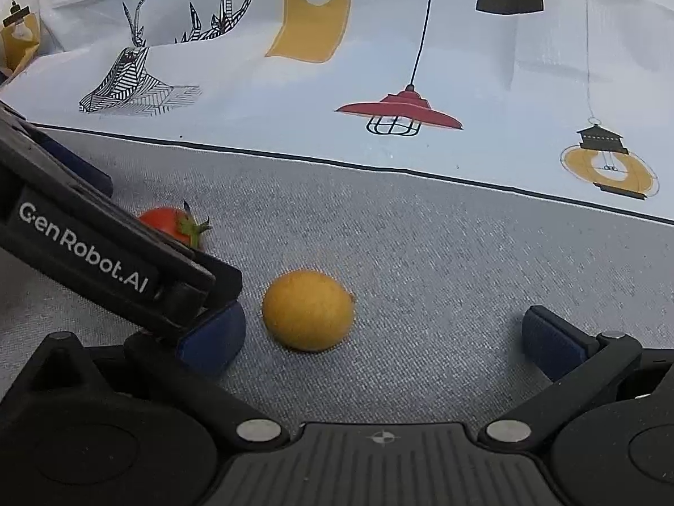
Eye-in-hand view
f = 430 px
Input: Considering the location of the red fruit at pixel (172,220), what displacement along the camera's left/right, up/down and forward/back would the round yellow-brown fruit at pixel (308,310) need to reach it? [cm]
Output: 6.2 cm left / 2.8 cm up / 2.7 cm forward
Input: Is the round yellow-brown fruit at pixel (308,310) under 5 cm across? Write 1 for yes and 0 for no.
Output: 1
